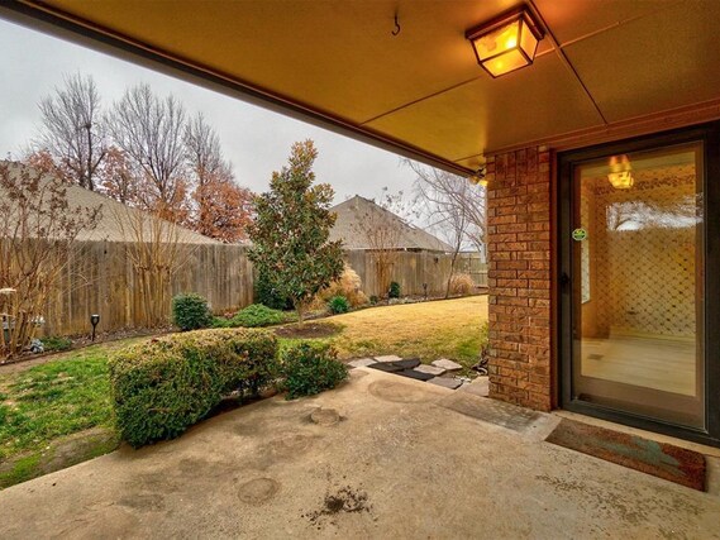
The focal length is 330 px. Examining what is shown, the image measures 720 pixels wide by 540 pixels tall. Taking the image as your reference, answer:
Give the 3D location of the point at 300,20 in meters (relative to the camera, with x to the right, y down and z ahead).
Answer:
(-0.28, -1.17, 1.57)

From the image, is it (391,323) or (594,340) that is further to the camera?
(391,323)

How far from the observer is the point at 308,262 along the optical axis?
723 centimetres

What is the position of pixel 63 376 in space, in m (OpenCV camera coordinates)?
(-3.79, 1.36, 4.20)

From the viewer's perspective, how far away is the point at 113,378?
244 centimetres

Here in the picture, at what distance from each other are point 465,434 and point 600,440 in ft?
3.33

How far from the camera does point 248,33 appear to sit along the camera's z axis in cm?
166

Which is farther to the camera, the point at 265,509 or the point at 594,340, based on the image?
the point at 594,340

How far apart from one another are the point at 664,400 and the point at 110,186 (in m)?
19.9

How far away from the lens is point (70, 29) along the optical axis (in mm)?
1641

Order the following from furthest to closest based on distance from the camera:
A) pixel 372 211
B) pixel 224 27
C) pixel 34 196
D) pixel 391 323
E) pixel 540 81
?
pixel 372 211, pixel 391 323, pixel 34 196, pixel 540 81, pixel 224 27

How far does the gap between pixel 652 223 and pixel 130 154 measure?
19.3 m

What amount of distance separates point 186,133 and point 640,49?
1983 centimetres

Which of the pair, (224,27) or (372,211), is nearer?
(224,27)

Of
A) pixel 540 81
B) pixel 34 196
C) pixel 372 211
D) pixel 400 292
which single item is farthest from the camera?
pixel 372 211

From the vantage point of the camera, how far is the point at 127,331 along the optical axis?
22.4 feet

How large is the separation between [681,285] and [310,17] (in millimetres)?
3502

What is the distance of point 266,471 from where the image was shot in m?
2.18

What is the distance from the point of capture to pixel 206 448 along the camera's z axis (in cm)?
246

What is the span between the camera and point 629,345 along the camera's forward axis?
126 inches

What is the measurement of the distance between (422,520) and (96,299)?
7468mm

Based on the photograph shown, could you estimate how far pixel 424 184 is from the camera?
47.6 ft

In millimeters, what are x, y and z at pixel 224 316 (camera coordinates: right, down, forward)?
(-3352, 1159, 8183)
